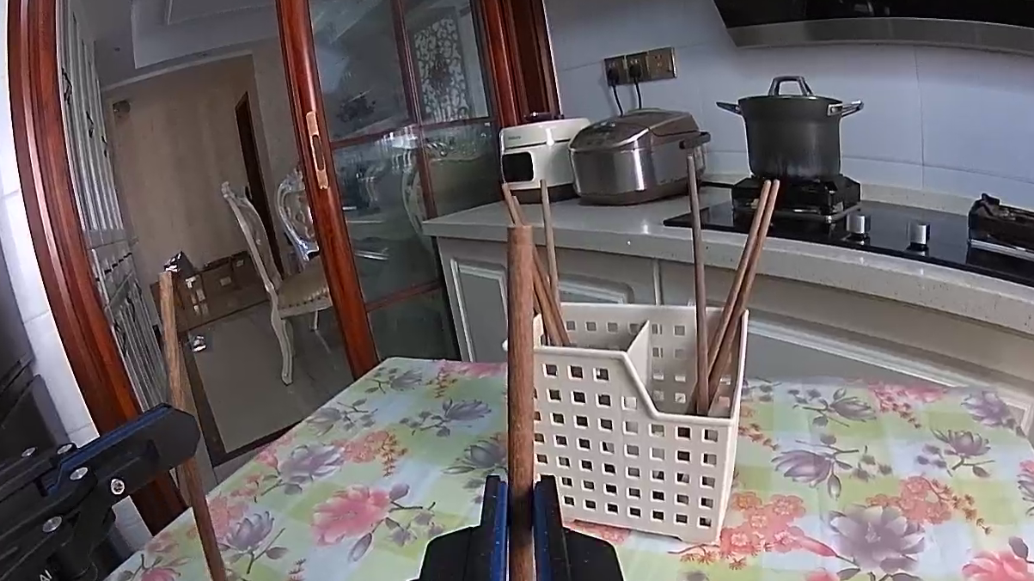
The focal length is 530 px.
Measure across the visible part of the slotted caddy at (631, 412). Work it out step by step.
True span ≈ 16.0 cm
Opposite edges: (621, 526), (642, 306)
Span in pixels = √((642 − 621)² + (526 − 306)²) = 221 px
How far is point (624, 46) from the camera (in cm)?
135.6
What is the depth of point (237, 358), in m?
3.28
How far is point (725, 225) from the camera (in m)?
0.84
